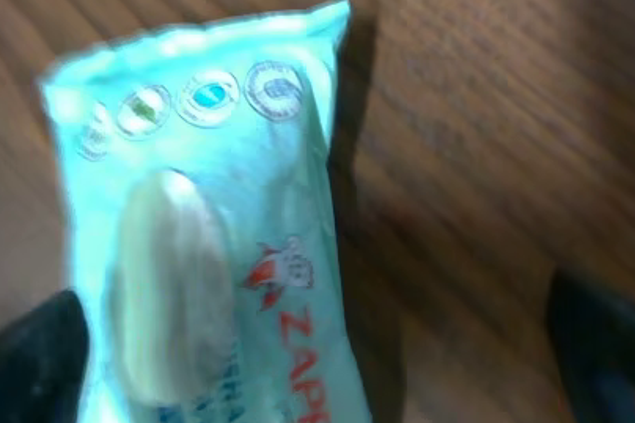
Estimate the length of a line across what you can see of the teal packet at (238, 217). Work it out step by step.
Real span ≈ 5.8 cm
Opposite edges: (70, 226), (332, 213)
Span in pixels = √((332 - 70)² + (226 - 213)²) = 262 px
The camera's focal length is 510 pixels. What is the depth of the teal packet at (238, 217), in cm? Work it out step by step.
Depth = focal length · real span / span in pixels = 510 · 5.8 / 262 = 11.3 cm
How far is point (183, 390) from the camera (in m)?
0.096
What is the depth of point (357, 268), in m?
0.128
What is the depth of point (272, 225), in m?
0.104
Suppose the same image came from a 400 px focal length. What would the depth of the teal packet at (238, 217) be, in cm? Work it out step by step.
Depth = focal length · real span / span in pixels = 400 · 5.8 / 262 = 8.9 cm
